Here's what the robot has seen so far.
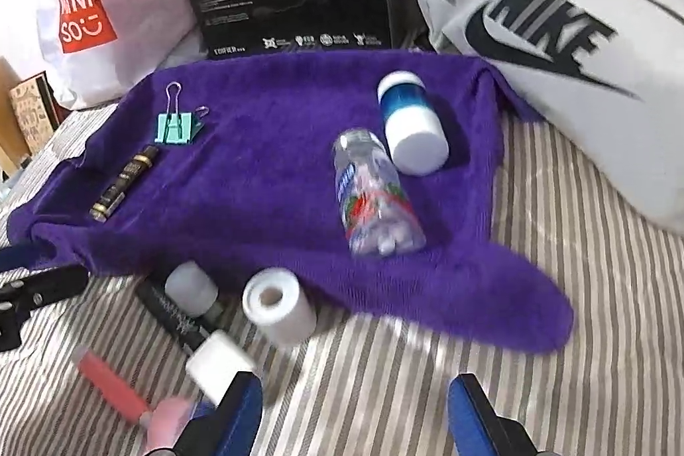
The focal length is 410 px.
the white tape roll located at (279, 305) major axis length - 4.2 cm
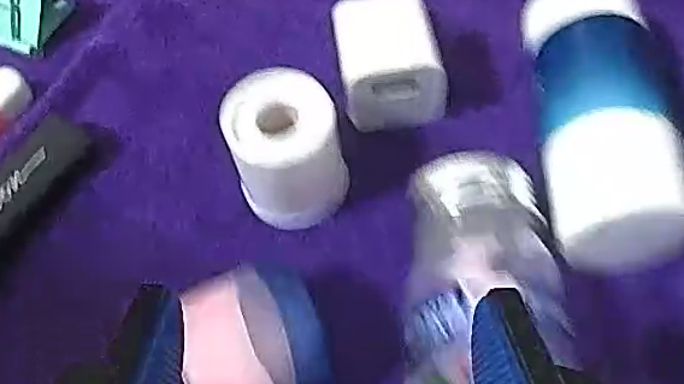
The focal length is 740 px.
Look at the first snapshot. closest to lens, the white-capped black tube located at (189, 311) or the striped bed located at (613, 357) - the striped bed
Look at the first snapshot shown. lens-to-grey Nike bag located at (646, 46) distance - 14.9 cm
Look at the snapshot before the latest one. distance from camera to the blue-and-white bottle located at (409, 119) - 23.2 cm
